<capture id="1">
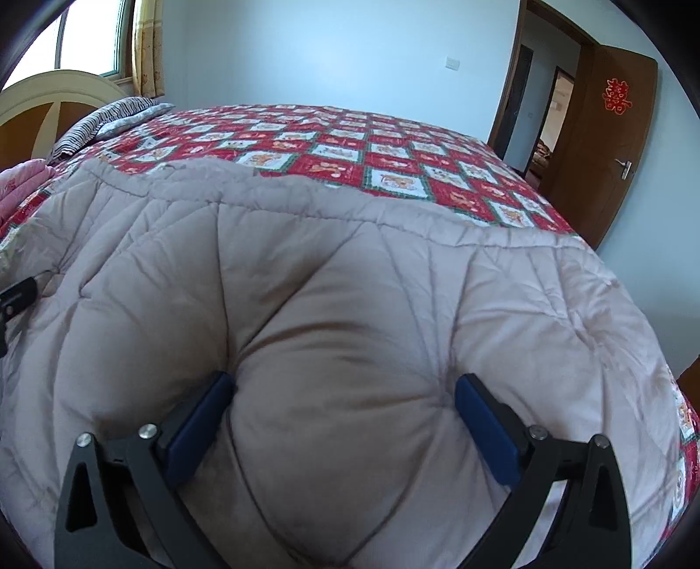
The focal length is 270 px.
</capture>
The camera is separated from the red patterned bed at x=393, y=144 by 51.1 cm.
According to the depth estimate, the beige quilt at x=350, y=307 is 11.8 cm from the camera.
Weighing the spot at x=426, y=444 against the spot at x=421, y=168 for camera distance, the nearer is the spot at x=426, y=444.
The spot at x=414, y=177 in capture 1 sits 37.0 cm from the camera.
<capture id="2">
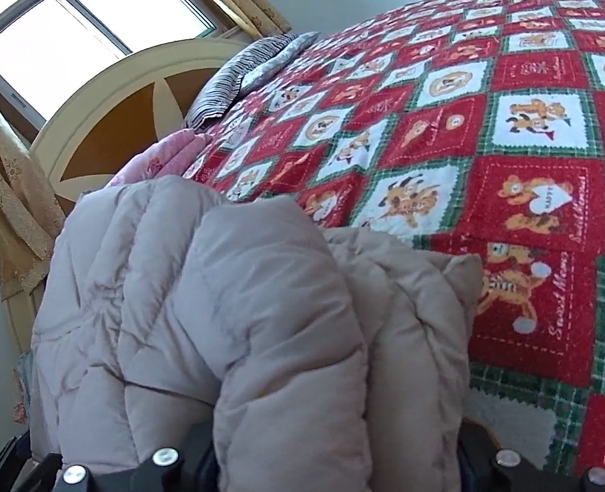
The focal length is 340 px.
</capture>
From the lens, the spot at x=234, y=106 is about 110.0 cm away.
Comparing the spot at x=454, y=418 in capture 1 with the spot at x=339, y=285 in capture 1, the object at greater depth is the spot at x=339, y=285 in capture 1.
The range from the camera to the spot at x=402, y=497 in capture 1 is 7.0 cm.
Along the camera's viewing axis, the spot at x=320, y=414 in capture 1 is 8.7 cm out.
